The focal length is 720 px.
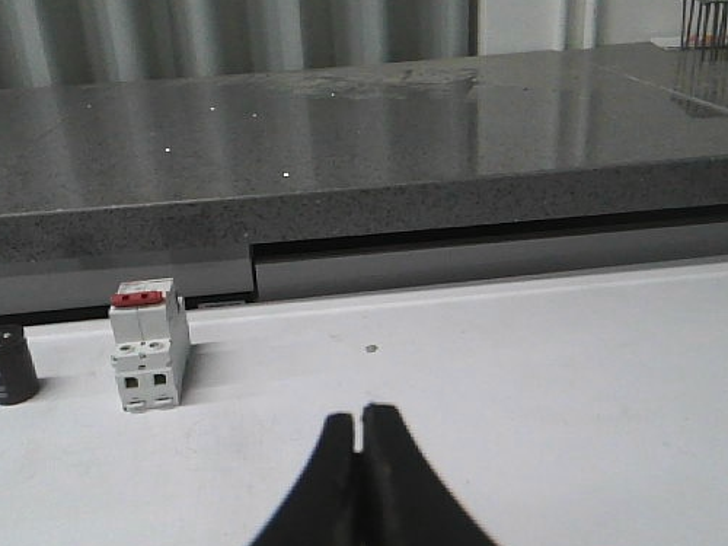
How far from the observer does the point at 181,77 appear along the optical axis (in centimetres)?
107.6

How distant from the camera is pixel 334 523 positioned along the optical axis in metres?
0.080

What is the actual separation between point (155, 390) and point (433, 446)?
0.592 ft

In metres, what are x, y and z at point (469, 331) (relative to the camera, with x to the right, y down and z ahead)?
(0.078, 0.043, 0.534)

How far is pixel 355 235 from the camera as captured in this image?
0.561 meters

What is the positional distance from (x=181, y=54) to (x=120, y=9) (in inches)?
3.94

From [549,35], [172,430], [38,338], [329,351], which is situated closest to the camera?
[172,430]

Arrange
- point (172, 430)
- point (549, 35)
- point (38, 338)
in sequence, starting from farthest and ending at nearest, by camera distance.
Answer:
point (549, 35), point (38, 338), point (172, 430)

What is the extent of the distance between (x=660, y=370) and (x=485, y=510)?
0.585ft

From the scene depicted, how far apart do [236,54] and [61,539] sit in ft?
2.711

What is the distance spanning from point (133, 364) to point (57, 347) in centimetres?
13.1

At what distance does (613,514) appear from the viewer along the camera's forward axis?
1.189 feet

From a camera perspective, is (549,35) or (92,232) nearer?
(92,232)

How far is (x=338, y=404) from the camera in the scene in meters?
0.460

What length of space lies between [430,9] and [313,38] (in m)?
0.184

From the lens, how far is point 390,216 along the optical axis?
558 mm

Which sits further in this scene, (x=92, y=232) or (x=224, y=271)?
(x=224, y=271)

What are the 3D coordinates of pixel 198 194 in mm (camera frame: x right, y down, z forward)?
(-127, -61, 551)

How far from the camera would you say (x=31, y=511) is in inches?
15.20

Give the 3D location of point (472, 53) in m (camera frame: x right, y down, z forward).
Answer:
(0.168, -0.341, 1.117)

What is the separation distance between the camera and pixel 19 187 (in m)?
0.591

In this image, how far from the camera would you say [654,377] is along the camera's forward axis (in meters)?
0.467
